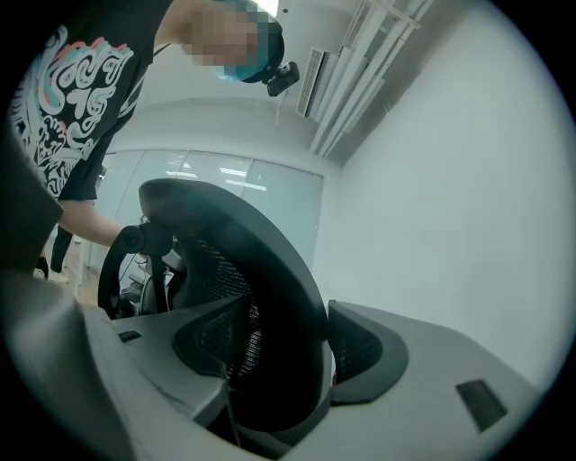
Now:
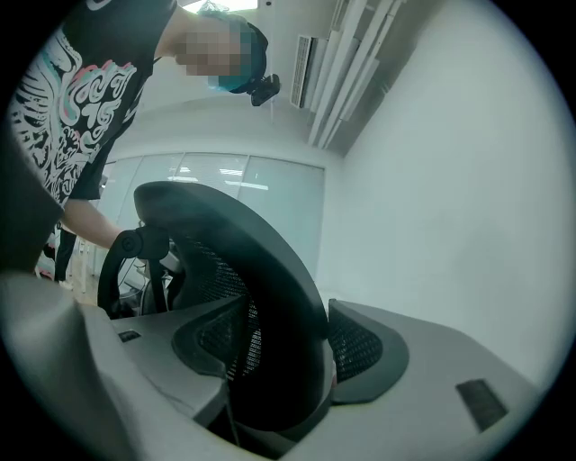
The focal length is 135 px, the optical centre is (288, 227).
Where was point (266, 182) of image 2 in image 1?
[267, 184]
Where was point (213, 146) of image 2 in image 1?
[217, 146]
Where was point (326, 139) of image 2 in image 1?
[327, 148]
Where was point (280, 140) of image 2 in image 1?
[283, 146]
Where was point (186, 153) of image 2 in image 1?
[190, 151]
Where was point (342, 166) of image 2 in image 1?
[341, 175]
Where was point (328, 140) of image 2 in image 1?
[329, 150]
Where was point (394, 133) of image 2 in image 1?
[391, 152]
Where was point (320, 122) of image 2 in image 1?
[324, 132]
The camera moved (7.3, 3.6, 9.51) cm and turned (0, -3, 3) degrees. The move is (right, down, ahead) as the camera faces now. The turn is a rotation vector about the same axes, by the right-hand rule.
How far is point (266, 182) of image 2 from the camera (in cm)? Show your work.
Match in image 1: (267, 184)
Lens distortion: small
With the camera's turn undone = (267, 184) rotated by (0, 3, -3) degrees = (272, 185)
Parallax in x = 272 - 266 = 6 px, too small to triangulate
Estimated depth ≈ 162.4 cm
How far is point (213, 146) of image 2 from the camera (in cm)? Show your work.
Match in image 1: (217, 146)
Lens distortion: too large to triangulate
Estimated depth ≈ 163.2 cm
